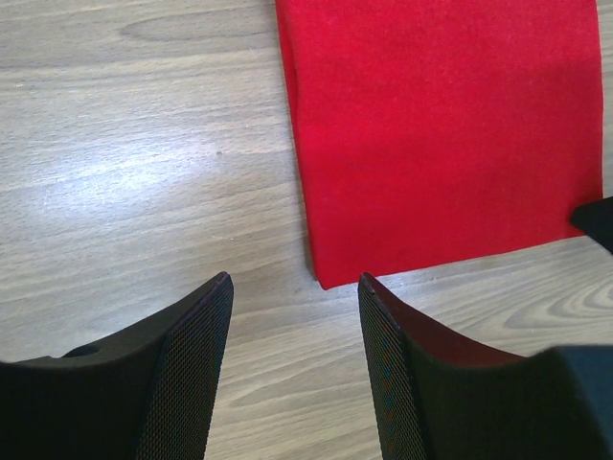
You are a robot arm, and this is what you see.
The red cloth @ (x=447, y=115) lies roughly 148 millimeters from the fingertips.
